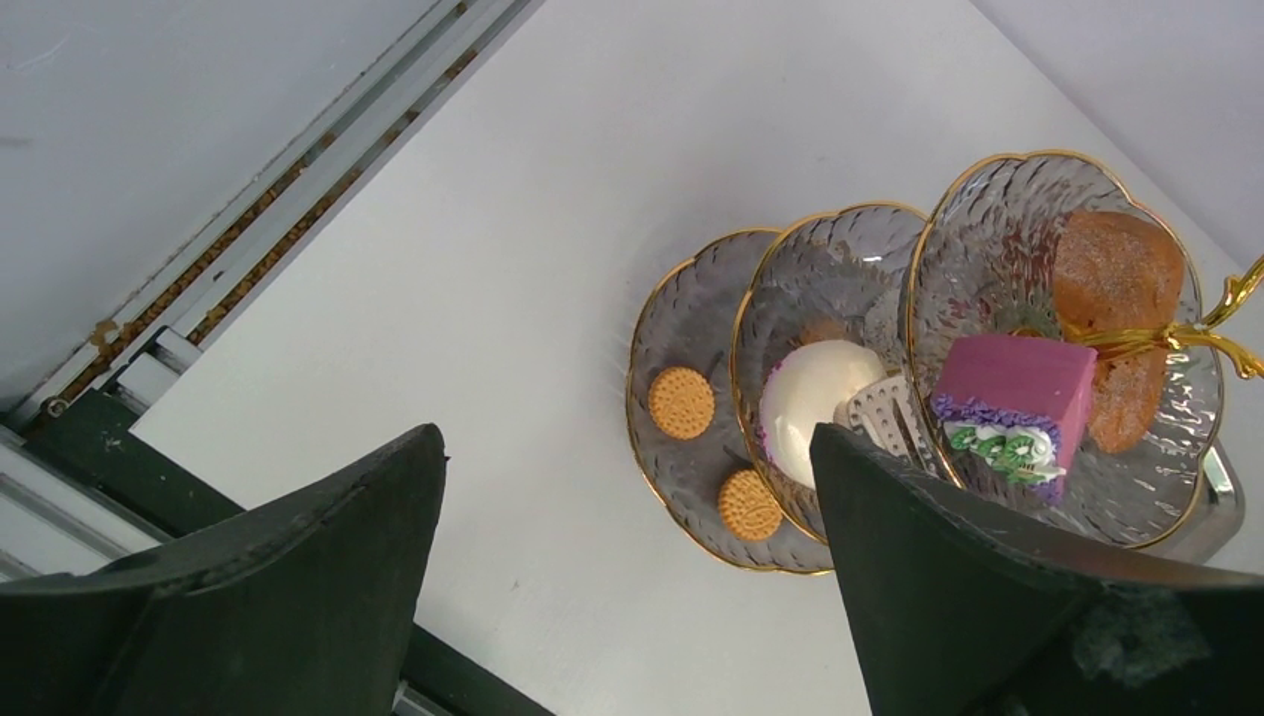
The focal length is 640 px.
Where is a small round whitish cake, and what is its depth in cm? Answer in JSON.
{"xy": [830, 369], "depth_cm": 28.2}
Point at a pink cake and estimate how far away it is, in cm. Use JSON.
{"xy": [1011, 399], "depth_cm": 21.9}
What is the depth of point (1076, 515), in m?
0.25
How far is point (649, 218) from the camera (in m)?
0.47
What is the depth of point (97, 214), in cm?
33.7
